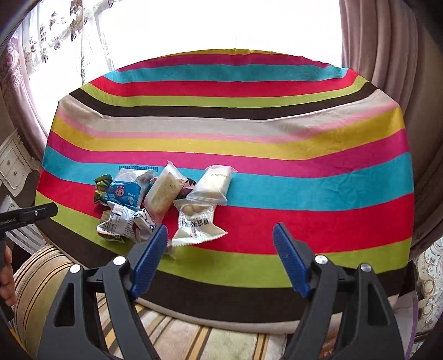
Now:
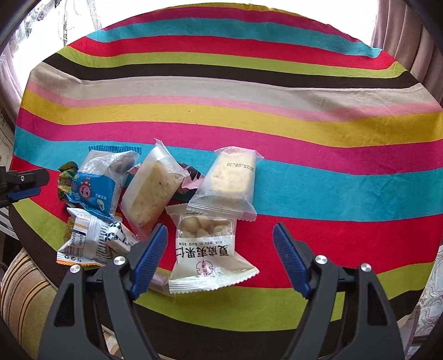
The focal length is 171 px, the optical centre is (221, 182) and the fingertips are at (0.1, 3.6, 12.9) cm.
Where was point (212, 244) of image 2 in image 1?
[200, 218]
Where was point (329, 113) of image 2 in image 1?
[293, 135]
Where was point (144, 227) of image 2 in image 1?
[159, 213]
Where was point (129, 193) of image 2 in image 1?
[150, 193]
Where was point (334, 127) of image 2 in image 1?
[297, 145]
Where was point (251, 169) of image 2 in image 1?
[226, 177]
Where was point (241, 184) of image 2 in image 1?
[218, 185]
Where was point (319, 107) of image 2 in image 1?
[286, 132]
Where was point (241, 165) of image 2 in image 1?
[220, 175]
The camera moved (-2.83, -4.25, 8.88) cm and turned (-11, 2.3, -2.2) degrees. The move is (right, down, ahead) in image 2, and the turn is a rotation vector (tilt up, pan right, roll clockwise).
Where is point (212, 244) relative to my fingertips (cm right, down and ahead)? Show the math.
Match in image 1: (200, 218)
Lens distortion: small
Corrected for the turn = (200, 218) rotated by (11, -2.3, 2.2) degrees = (193, 184)
Shift in y = 184 - 244 = -60 px
Pixels from centre = 184 - 182 = 2 px
Depth = (focal length * move down - pixels from centre * move ahead) / shift = (171 * (-4.25) - 2 * 8.88) / (-60) = (-726.75 - 17.76) / (-60) = -744.51 / (-60) = 12.4 cm
Right of the camera: about -0.6 cm
Down from the camera: about 4.7 cm
From the fingertips = (right, down, depth) - fingertips = (-0.6, 4.7, 12.4) - (0.1, 3.6, 12.9) = (-0.7, 1.1, -0.5) cm
Would closing now pinch that exact spot? yes
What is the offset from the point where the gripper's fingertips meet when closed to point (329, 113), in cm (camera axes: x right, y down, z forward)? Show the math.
Match in image 1: (293, 135)
Lens distortion: too large to triangulate
Depth: about 21.6 cm
Right of the camera: about 17.3 cm
Down from the camera: about -11.1 cm
From the fingertips = (right, down, depth) - fingertips = (17.3, -11.1, 21.6) - (0.1, 3.6, 12.9) = (17.2, -14.7, 8.7) cm
Would closing now pinch that exact spot? no
